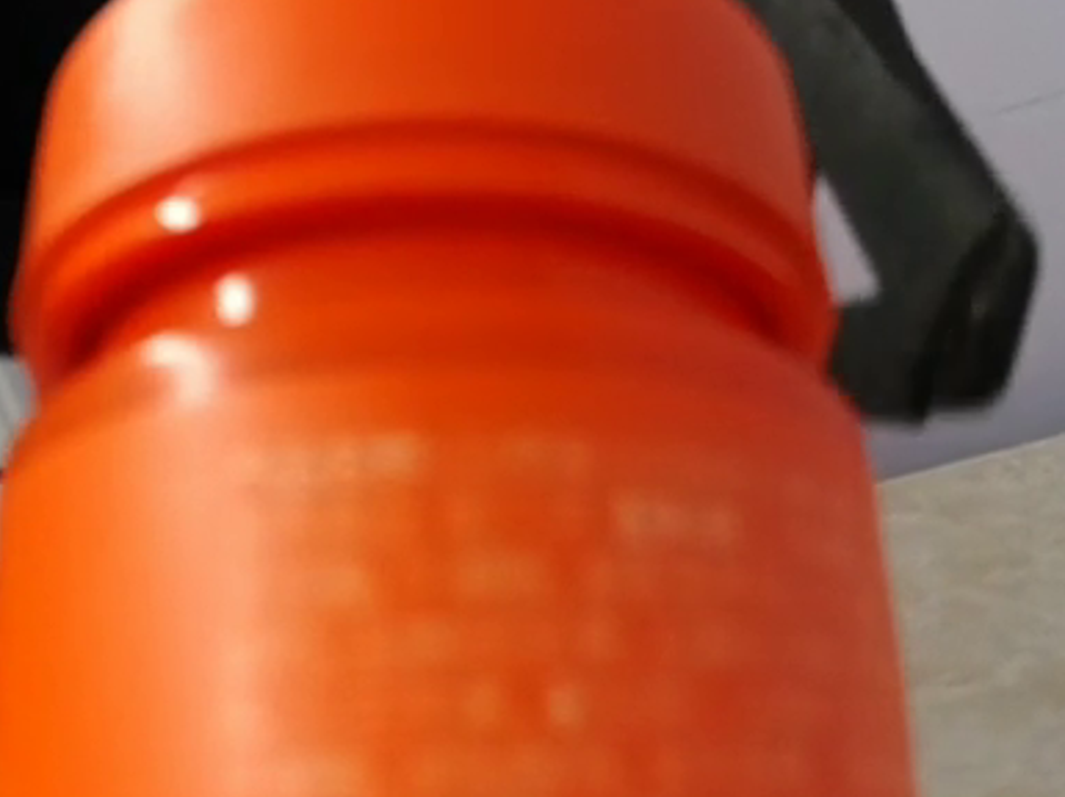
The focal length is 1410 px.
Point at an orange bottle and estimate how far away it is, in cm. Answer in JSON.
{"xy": [441, 657], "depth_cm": 5.6}
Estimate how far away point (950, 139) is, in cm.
11.6
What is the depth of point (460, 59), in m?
0.070
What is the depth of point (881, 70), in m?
0.124
